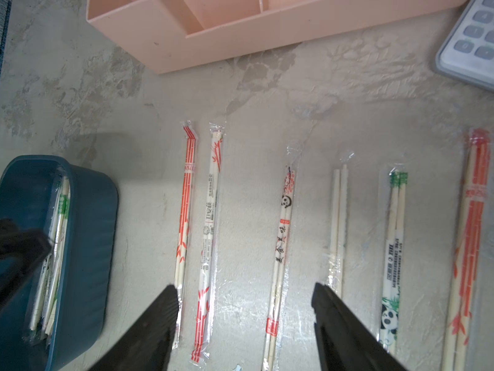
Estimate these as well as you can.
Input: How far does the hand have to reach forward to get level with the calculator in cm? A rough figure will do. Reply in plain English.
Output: About 12 centimetres, forward only.
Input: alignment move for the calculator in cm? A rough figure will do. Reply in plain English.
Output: Slide 18 centimetres to the right and 10 centimetres up.
